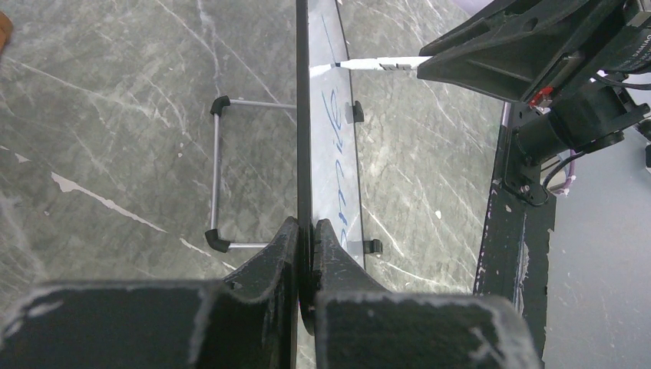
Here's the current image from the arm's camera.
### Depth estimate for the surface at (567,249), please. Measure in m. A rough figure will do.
The surface at (567,249) lies at roughly 0.49 m from the camera.

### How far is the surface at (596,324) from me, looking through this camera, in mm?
From the viewpoint of this photo, the surface at (596,324) is 460 mm away.

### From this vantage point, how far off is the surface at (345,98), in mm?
The depth of the surface at (345,98) is 283 mm.

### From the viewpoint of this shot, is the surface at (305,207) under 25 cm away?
Yes

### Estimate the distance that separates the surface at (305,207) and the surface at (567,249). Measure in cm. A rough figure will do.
The estimated distance from the surface at (567,249) to the surface at (305,207) is 52 cm.

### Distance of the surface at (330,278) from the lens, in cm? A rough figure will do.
The z-distance from the camera to the surface at (330,278) is 8 cm.

